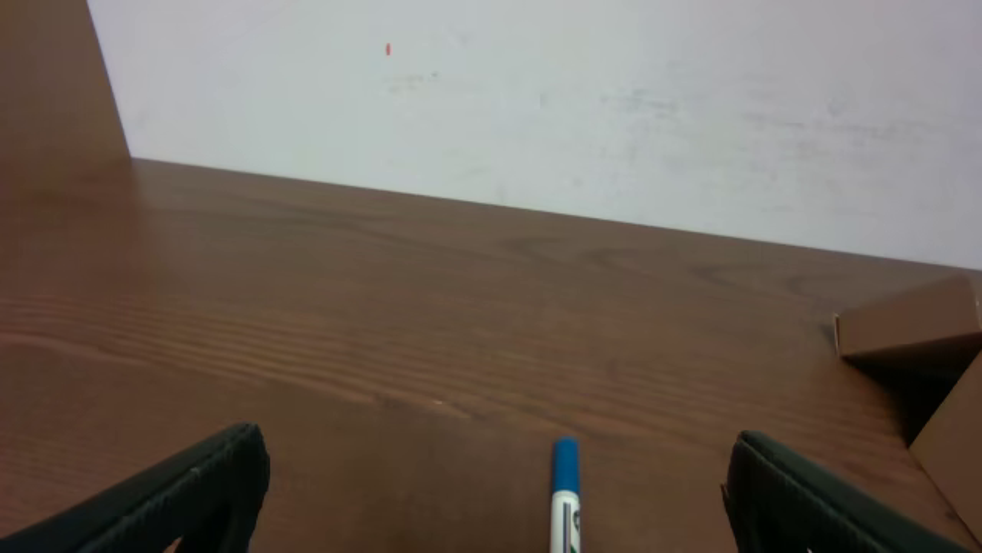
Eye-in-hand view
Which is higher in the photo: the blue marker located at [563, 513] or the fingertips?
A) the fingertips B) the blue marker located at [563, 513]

A

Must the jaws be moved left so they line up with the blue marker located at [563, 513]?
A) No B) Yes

A

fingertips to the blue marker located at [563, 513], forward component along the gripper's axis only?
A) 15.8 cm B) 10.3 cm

B

